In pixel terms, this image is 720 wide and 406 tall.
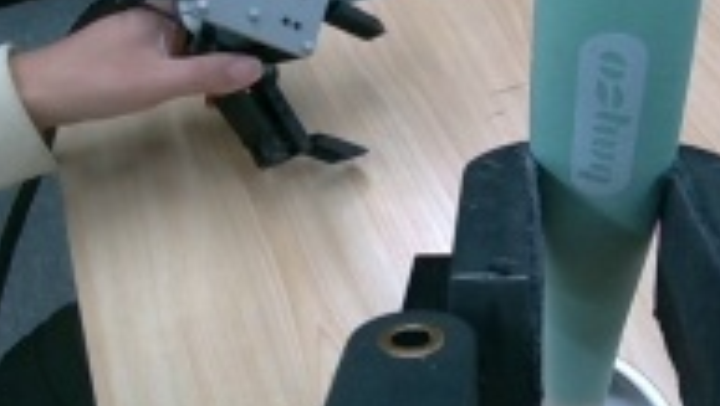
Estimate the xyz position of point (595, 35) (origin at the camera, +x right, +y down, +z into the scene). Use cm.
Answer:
(2.5, -1.8, 8.3)

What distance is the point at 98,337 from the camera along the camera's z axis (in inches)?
20.69

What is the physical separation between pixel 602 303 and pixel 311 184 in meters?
0.45

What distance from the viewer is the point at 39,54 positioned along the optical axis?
517mm

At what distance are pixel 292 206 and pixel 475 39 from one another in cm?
20.1

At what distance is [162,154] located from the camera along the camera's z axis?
0.61 metres

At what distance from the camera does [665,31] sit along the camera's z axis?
0.08 meters

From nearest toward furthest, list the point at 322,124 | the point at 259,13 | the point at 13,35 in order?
1. the point at 259,13
2. the point at 322,124
3. the point at 13,35

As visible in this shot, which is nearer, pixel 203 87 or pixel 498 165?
pixel 498 165

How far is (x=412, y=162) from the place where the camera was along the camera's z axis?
0.57 meters

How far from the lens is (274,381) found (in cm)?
48.6

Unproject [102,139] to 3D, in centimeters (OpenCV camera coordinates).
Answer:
(-17.8, -4.6, 62.6)

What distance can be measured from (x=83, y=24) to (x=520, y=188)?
1.568 feet

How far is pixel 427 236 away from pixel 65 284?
96.1cm

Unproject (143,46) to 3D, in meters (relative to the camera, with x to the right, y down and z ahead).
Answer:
(-0.122, -0.092, 0.502)

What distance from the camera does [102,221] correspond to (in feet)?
1.90

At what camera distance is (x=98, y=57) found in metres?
0.51

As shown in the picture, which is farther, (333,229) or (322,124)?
(322,124)

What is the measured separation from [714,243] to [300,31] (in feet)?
1.37

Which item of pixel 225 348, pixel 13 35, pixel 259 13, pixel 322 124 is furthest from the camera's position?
pixel 13 35

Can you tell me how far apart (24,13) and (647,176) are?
1.72 meters

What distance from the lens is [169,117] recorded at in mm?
631
